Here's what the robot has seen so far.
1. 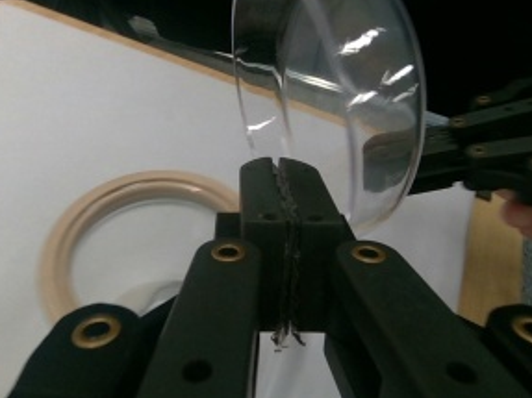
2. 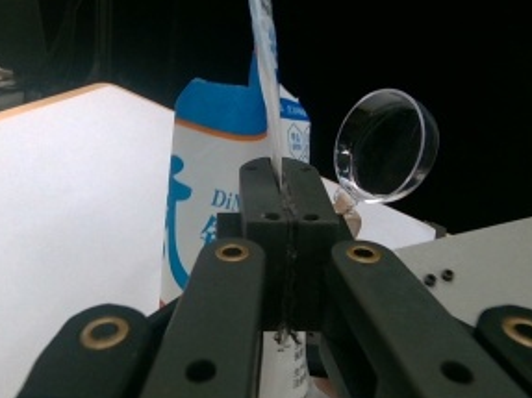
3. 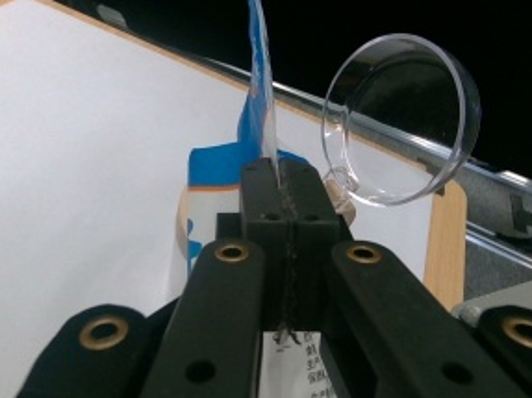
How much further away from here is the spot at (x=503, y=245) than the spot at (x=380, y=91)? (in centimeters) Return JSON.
{"answer_cm": 103.4}
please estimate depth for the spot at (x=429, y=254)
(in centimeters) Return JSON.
{"answer_cm": 35.6}
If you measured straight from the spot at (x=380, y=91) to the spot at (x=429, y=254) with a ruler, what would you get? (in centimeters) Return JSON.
{"answer_cm": 20.0}
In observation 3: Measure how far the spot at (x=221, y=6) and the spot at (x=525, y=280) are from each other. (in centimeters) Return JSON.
{"answer_cm": 119.5}
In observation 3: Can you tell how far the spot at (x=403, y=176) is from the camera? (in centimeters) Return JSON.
{"answer_cm": 20.0}
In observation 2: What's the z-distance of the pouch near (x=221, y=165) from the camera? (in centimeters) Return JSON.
{"answer_cm": 14.9}
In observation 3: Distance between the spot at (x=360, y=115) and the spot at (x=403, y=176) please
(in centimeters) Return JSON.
{"answer_cm": 4.0}
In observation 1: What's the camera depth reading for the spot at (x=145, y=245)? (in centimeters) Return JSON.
{"answer_cm": 24.8}
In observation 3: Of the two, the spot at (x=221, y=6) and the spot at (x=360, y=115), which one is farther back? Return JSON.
{"answer": "spot at (x=221, y=6)"}
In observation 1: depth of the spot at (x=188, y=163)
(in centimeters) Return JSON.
{"answer_cm": 29.8}
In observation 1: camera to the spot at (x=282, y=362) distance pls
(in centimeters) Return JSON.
{"answer_cm": 21.3}
